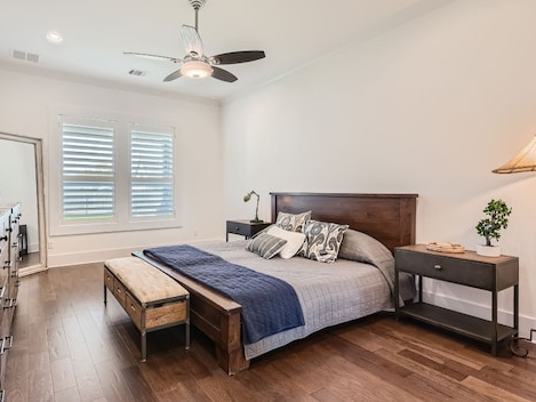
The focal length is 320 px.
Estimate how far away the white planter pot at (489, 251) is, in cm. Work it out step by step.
Edge pixels: (476, 250), (500, 251)
True size ≈ 20.1 cm
Size in pixels = sqrt((500 - 476)^2 + (251 - 250)^2) = 24 px
Distance = focal length * true size / size in pixels = 320 * 20.1 / 24 = 268.0 cm
